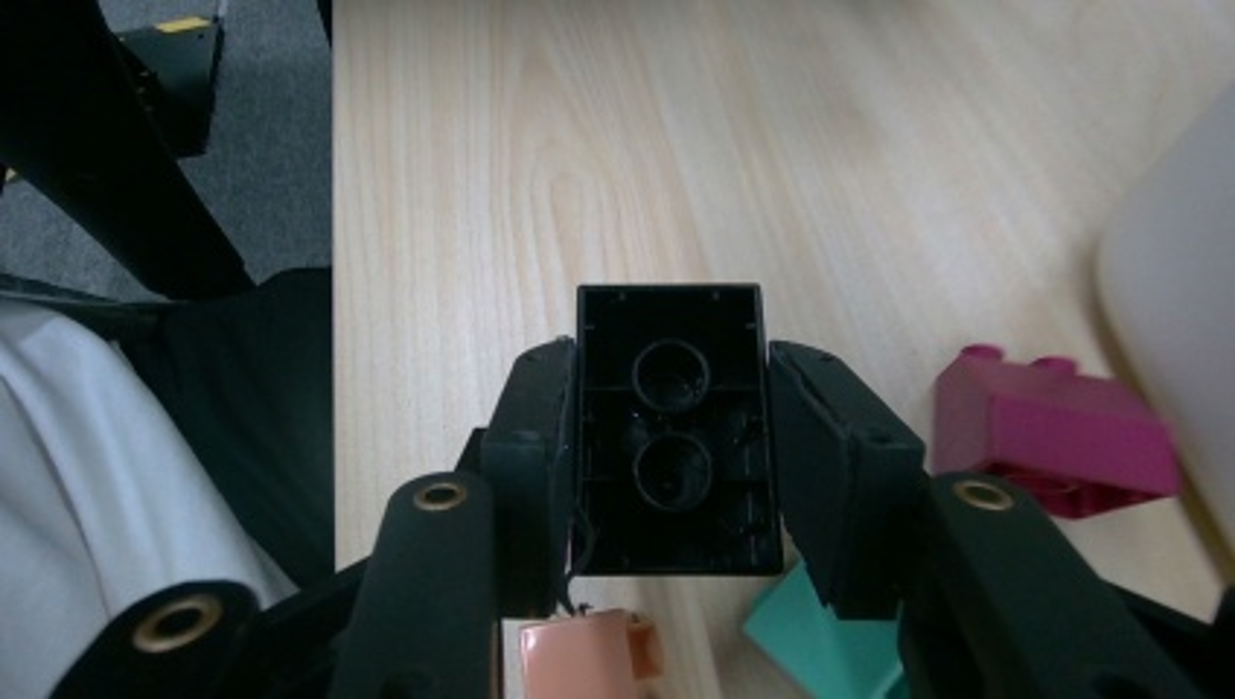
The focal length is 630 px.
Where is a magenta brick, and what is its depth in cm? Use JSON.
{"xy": [1052, 432], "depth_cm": 11.7}
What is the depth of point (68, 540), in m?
0.18
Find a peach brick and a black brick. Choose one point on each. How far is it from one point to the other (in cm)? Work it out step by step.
Peach brick: pixel (584, 650), depth: about 10.9 cm
Black brick: pixel (671, 423), depth: about 10.4 cm
Gap across the image: about 4.3 cm
Depth gap = 10.9 - 10.4 = 0.5 cm
Distance = sqrt(gap across the image^2 + depth gap^2) = sqrt(4.3^2 + 0.5^2) = 4.3 cm
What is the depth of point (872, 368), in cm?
15.8
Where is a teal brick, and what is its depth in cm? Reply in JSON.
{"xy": [814, 627], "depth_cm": 11.5}
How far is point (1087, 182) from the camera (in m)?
0.17
